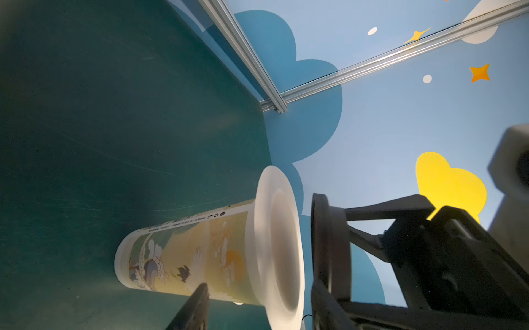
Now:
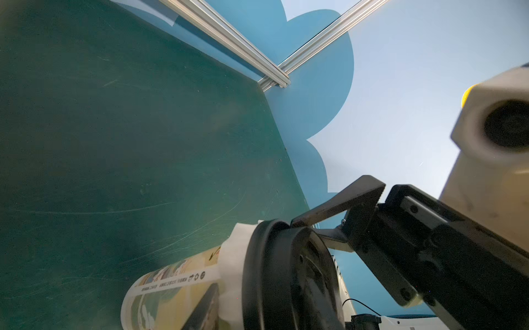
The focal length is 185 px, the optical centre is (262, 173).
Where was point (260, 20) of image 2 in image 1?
[274, 53]
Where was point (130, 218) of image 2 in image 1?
[141, 174]
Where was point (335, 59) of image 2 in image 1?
[327, 103]
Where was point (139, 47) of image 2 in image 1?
[177, 40]
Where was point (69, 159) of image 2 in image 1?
[107, 107]
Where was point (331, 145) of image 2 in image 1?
[311, 173]
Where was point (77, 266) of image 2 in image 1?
[92, 197]
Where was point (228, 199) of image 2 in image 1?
[219, 190]
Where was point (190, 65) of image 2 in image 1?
[211, 68]
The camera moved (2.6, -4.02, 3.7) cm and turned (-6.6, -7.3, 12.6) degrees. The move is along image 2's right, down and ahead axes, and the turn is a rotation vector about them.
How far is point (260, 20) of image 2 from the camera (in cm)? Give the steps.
In image 1: (274, 53)
Lens distortion: small, but non-square pixels can throw off triangulation
Depth by eye ≈ 42.6 cm
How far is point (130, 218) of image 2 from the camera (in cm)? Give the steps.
In image 1: (141, 174)
Lens distortion: small
Without the rotation = (141, 174) rotated by (6.6, 7.3, -12.6) degrees = (173, 176)
Disparity in x = 173 - 130 = 43 px
Pixels from centre = 173 - 262 = -89 px
Depth = (focal length · move right - pixels from centre · move ahead) / disparity = (185 · 2.6 - (-89) · 3.7) / 43 = (481 - (-329.3)) / 43 = 810.3 / 43 = 18.8 cm
